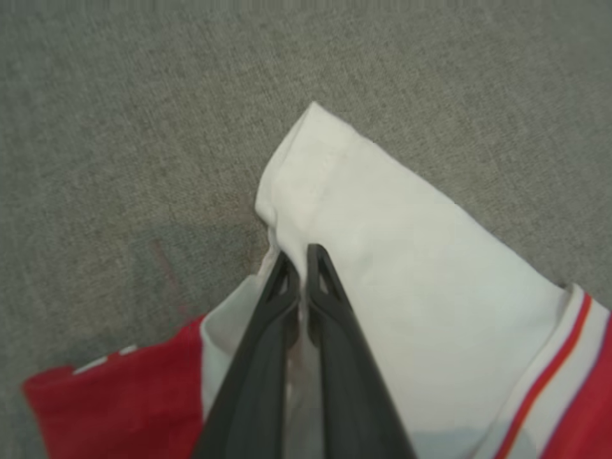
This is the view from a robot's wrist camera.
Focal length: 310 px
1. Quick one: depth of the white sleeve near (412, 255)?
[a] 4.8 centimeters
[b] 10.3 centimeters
[b] 10.3 centimeters
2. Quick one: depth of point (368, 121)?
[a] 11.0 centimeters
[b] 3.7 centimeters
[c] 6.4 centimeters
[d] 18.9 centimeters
[a] 11.0 centimeters
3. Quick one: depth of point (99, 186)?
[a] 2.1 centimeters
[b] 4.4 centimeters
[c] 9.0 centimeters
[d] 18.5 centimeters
[c] 9.0 centimeters
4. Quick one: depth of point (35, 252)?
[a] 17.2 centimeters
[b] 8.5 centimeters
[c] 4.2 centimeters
[b] 8.5 centimeters
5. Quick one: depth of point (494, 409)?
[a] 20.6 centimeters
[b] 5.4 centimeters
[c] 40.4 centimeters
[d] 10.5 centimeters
[d] 10.5 centimeters
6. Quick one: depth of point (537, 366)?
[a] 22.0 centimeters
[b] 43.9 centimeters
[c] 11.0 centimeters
[c] 11.0 centimeters
